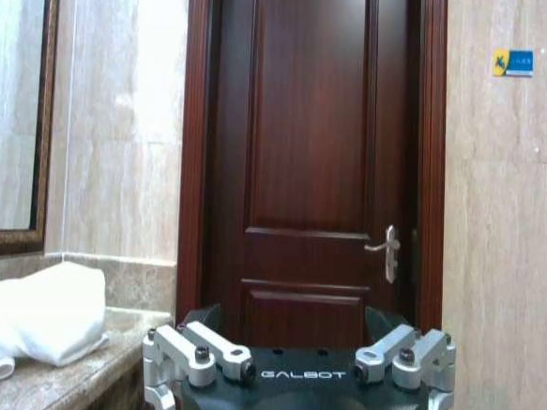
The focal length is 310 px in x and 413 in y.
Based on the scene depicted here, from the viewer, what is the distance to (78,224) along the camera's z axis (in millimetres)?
973

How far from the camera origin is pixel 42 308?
0.59 m

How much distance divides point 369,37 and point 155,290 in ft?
3.12

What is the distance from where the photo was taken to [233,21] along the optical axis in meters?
1.08

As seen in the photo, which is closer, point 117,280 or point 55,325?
point 55,325

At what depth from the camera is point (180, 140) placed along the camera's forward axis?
3.230ft

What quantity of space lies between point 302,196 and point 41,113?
0.79 m

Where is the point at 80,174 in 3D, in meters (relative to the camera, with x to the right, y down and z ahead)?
(-0.618, -0.074, 0.984)

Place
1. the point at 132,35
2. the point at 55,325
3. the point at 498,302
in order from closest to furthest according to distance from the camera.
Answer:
the point at 55,325, the point at 498,302, the point at 132,35

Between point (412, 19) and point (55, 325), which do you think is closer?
point (55, 325)

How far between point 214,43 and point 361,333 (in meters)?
0.87

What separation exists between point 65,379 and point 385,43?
44.18 inches

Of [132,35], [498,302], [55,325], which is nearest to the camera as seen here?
[55,325]

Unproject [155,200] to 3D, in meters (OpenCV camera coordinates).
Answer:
(-0.374, -0.011, 0.973)

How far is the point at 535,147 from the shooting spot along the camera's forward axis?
0.93 meters

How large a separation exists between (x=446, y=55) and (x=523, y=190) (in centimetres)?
39.0

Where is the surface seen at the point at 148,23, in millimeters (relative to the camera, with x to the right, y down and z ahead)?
(-410, -447, 1016)

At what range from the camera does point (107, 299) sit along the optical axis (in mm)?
939

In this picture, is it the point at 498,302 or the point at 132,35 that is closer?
the point at 498,302

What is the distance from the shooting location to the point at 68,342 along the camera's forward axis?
58.3cm

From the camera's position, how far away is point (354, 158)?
1044mm

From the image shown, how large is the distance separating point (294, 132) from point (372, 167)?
0.929 feet

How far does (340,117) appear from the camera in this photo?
1.05m
